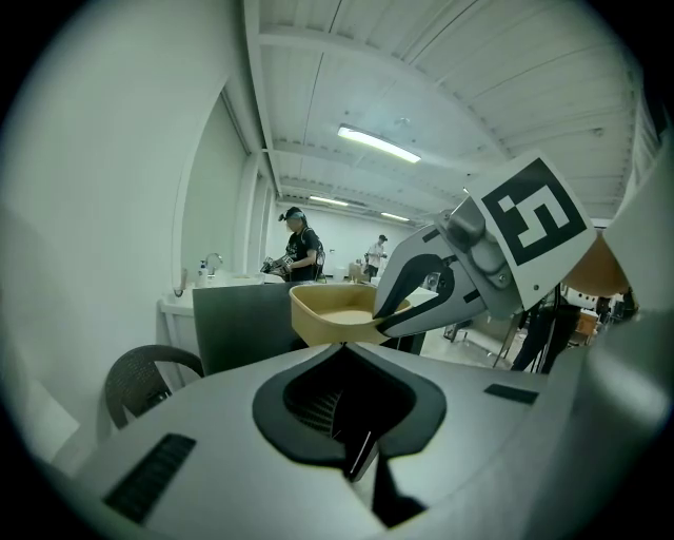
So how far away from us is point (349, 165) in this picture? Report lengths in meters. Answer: roughly 2.603 m
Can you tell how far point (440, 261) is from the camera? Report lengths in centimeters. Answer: roughly 13.5 cm
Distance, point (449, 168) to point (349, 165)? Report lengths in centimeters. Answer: roughly 181.6 cm
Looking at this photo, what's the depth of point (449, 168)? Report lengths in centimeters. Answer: roughly 221.5 cm
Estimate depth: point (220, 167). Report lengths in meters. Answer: roughly 1.339 m
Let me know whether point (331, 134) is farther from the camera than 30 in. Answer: yep
